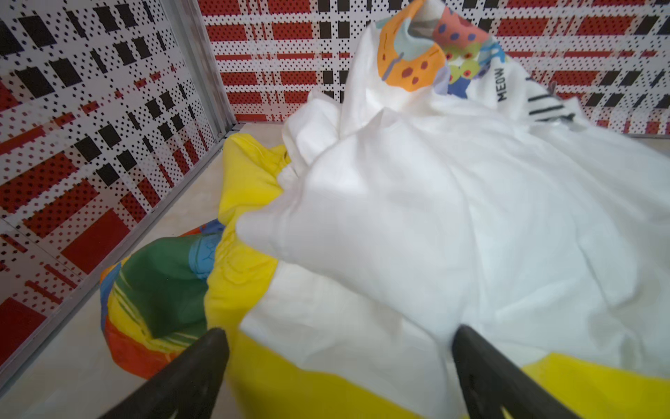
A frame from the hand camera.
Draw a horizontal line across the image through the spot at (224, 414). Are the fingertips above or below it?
above
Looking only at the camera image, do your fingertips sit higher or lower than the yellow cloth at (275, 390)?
higher
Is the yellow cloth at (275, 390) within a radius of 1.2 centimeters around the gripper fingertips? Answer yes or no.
no
